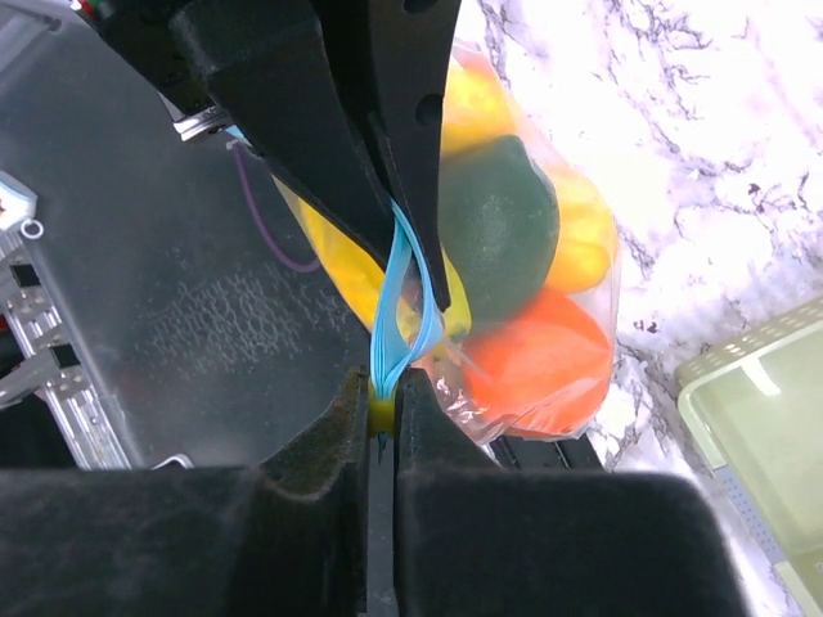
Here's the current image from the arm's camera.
[request] Tell me if the tool tip is pointed at the dark green fruit with no more than 0.02 meters of miss.
A: No B: Yes
[reply] A
[request] Tell me if the tool tip is pointed at the food near (538, 372) with no more than 0.046 meters of miss.
A: No B: Yes
[reply] A
[request] How far in front of the end effector tip, along its axis, is the food near (538, 372) (m)? Round it.
[reply] 0.04 meters
